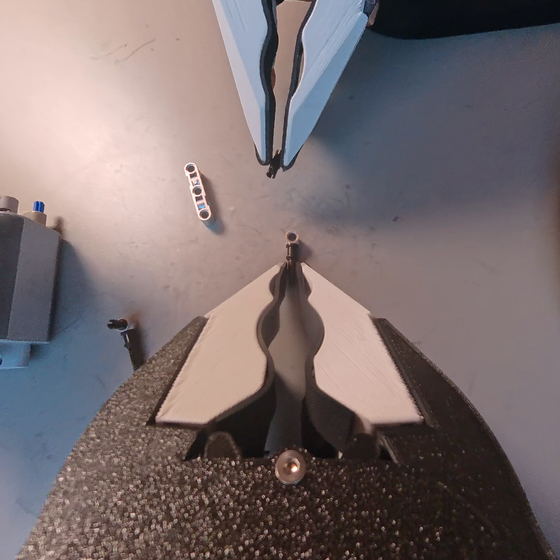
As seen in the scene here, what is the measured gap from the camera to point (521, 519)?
4.4cm

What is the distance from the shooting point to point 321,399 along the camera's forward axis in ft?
0.22

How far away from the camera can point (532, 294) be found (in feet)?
0.45

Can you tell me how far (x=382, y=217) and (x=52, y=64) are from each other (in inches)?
10.08

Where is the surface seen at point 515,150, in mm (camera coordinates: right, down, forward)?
(144, -78, 161)

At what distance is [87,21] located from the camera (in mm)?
220

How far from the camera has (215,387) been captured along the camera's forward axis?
0.07 meters

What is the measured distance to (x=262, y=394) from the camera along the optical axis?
0.225ft

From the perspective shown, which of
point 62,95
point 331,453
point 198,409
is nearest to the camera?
point 198,409

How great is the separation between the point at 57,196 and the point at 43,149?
0.125ft

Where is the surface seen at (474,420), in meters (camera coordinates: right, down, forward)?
(0.047, 0.033, 0.060)

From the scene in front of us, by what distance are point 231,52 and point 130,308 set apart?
13.7 centimetres

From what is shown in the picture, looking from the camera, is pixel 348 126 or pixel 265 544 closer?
pixel 265 544

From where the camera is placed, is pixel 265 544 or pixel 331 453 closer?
pixel 265 544

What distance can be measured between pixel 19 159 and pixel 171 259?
0.423 feet

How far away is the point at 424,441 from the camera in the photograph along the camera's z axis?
56 mm

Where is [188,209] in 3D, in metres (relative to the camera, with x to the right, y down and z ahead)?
(-0.055, -0.043, 0.173)

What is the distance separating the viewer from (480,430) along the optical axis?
0.06 metres

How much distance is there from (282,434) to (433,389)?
92mm

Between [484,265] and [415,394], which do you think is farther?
[484,265]

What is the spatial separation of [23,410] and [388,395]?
0.621 ft

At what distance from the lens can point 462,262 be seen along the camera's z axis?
14.7 cm

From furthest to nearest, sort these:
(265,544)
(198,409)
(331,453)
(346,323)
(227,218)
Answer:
(227,218) → (331,453) → (346,323) → (198,409) → (265,544)
